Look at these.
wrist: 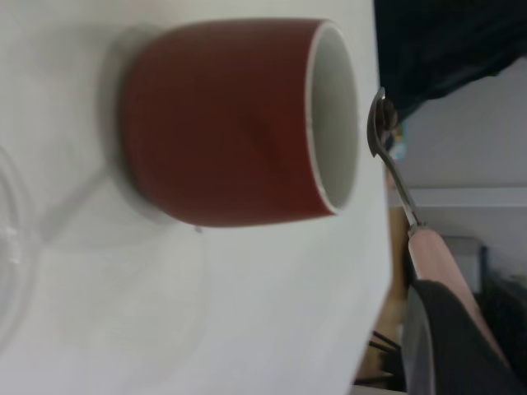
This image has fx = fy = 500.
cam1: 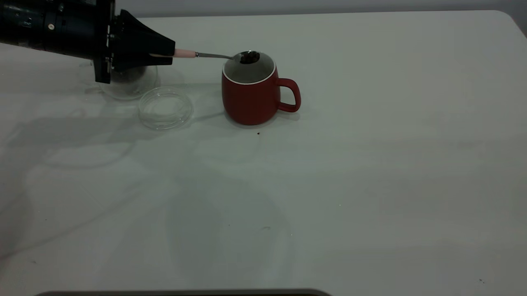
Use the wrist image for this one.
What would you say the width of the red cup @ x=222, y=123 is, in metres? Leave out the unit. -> 0.107
